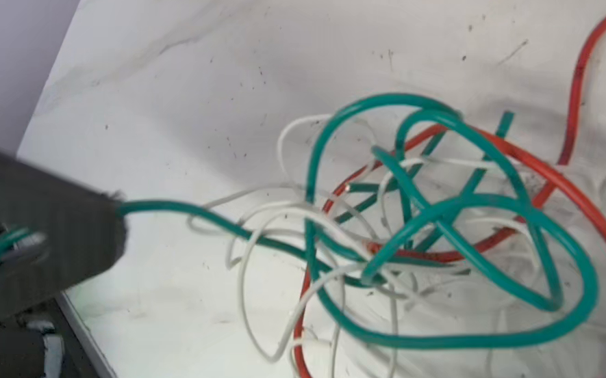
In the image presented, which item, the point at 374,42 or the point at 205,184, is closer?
the point at 374,42

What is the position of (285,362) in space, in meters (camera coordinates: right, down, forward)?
(-0.007, 0.072, 0.208)

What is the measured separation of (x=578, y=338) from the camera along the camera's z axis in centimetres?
13.7

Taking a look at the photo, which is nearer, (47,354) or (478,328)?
(478,328)

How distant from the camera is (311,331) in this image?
202mm

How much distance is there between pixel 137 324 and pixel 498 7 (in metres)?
0.256

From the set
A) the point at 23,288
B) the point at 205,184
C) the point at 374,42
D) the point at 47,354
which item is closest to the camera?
the point at 23,288

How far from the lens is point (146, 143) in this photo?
1.103ft

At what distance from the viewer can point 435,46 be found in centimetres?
19.6

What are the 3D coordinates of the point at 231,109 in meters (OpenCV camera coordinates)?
(-0.042, -0.045, 0.280)

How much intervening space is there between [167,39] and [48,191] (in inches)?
10.71

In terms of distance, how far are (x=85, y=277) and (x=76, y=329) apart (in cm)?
24.4

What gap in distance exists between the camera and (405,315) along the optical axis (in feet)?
0.576

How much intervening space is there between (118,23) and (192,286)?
0.873ft

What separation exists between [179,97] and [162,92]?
0.025 meters

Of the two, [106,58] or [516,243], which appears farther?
[106,58]

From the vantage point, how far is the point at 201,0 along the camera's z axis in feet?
1.100

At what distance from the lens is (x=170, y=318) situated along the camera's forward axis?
0.270 m

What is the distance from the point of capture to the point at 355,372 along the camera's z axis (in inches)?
7.25

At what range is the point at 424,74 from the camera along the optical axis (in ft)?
0.645

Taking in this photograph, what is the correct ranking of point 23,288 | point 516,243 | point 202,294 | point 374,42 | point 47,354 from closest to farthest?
point 23,288 < point 516,243 < point 374,42 < point 202,294 < point 47,354

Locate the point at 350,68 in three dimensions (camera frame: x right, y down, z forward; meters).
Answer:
(0.024, -0.056, 0.225)
